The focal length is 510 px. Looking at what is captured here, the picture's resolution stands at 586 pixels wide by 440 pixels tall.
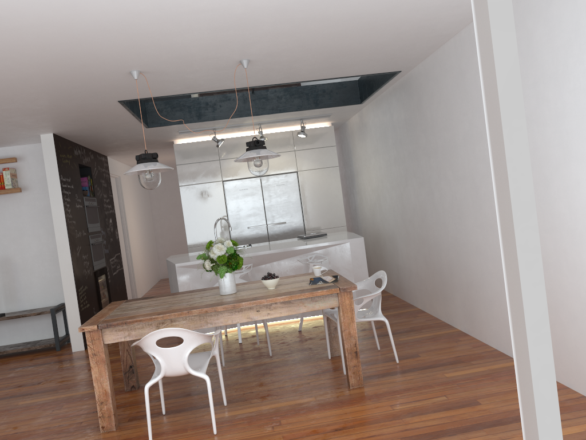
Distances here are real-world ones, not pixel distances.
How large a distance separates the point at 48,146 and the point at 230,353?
10.3 ft

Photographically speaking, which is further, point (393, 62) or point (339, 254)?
point (339, 254)

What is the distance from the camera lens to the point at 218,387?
4.02 meters

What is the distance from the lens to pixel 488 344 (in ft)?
13.7

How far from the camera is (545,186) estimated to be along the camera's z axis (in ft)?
10.2

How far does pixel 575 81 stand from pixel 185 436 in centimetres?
308

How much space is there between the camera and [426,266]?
5330 mm

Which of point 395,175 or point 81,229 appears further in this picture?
point 81,229

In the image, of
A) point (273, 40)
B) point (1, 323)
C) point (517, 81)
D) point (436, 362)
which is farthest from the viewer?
point (1, 323)

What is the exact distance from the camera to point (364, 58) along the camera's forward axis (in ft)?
14.3

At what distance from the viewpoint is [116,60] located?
3528mm

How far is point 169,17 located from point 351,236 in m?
3.61

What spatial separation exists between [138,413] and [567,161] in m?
3.29

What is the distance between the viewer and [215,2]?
2.77 meters

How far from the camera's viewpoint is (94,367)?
340 centimetres

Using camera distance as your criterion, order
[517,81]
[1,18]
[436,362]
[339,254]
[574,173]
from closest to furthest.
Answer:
1. [517,81]
2. [1,18]
3. [574,173]
4. [436,362]
5. [339,254]

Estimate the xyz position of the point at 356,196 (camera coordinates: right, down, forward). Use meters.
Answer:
(0.99, -0.37, 7.93)

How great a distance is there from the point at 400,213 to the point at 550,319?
9.16 ft

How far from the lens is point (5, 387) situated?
4776 mm

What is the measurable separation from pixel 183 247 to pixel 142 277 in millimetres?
2246

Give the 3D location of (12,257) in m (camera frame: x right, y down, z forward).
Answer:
(-3.46, 0.46, 6.26)

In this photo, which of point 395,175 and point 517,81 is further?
point 395,175

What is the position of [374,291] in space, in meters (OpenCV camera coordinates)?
(0.68, 0.60, 4.24)
